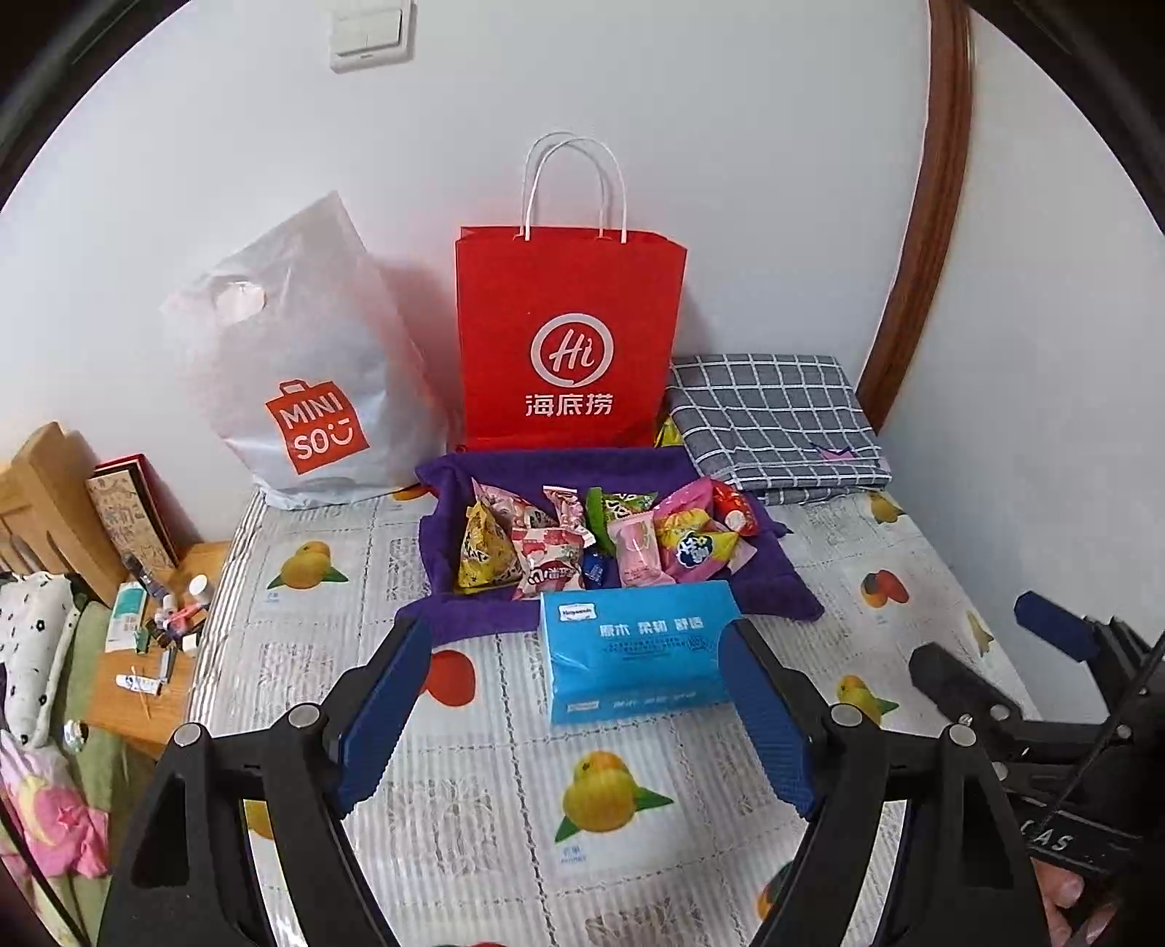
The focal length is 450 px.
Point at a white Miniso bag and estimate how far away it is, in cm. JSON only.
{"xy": [306, 365], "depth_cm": 33.1}
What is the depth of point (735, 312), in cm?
55.5
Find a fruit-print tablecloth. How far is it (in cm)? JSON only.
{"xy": [509, 800], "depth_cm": 25.9}
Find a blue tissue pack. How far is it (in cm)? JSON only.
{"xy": [634, 656], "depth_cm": 29.4}
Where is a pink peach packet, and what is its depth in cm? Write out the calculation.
Location: (637, 555)
Edge pixels: (616, 559), (658, 547)
Size in the image = √((658 - 616)² + (559 - 547)²) = 44 px
Physical size ≈ 3.8 cm
Depth = focal length × physical size / size in the image = 450 × 3.8 / 44 = 38.9 cm
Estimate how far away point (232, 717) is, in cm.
26.1
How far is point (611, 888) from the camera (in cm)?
21.3
